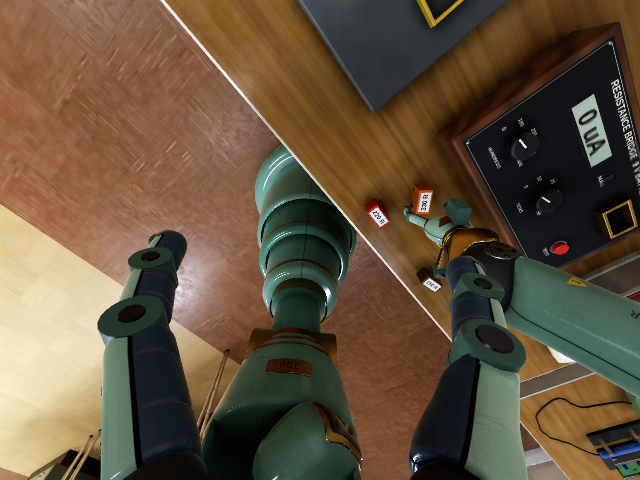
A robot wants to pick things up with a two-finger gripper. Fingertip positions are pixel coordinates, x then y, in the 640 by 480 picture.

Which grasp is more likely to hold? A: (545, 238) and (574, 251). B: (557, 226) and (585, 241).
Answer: A

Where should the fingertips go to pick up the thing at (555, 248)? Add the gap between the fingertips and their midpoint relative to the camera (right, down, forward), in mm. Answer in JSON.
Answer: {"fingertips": [[546, 256], [570, 236]], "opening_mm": 42, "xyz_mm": [365, 10, 410]}

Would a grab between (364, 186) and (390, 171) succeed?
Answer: No

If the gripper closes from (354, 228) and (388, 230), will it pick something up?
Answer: No

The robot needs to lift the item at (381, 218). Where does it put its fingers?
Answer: [[365, 218], [387, 202]]

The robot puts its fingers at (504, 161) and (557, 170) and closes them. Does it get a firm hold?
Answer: No

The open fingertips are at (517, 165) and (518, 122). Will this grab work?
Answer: Yes

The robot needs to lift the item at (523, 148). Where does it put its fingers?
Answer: [[504, 165], [530, 123]]

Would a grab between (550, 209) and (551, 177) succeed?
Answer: Yes

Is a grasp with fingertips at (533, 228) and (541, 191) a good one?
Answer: No

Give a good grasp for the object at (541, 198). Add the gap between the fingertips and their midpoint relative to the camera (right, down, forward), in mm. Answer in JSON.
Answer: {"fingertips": [[525, 213], [556, 180]], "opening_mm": 53, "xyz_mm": [304, -59, 369]}

